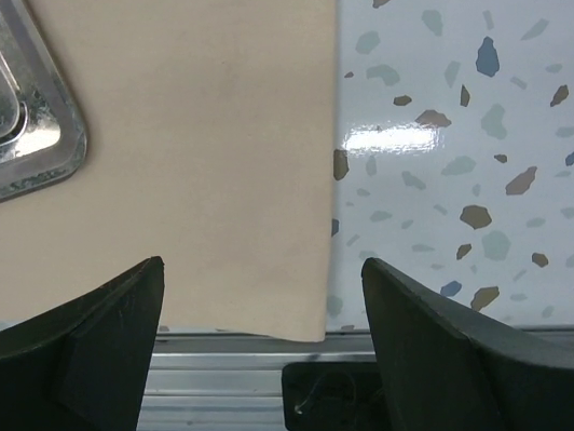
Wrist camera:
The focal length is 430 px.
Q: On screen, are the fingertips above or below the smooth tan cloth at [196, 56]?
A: below
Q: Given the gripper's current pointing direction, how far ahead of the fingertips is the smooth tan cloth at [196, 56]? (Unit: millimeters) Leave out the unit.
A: 150
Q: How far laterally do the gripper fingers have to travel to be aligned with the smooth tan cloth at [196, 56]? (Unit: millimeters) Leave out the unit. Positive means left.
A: 40
